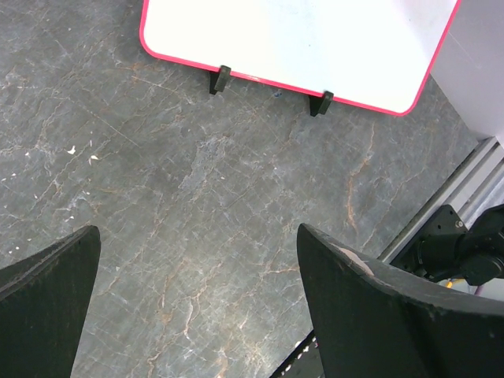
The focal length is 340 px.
### How far sideways must you move the gripper to be aligned with the whiteboard @ (350,47)?
[A] right: 8.0 inches
[B] left: 8.0 inches
[A]

### What depth would a depth sensor at the camera report for the whiteboard @ (350,47)?
[A] 9.8 inches
[B] 17.9 inches
[C] 32.7 inches
[B]

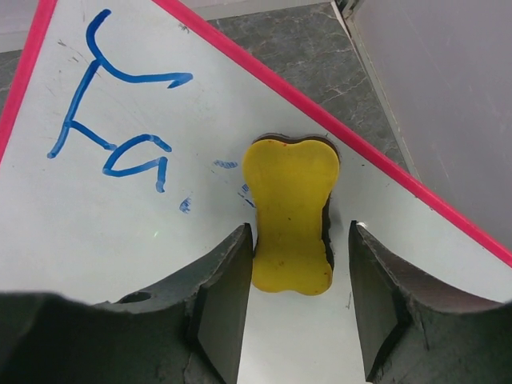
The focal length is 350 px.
### How far sideways must you move the gripper to be aligned with the whiteboard @ (114,195)?
[A] left: 3.2 inches
[B] right: 3.2 inches
[A]

### What depth would a depth sensor at the camera report for the whiteboard @ (114,195)?
[A] 5.9 inches
[B] 2.8 inches
[A]

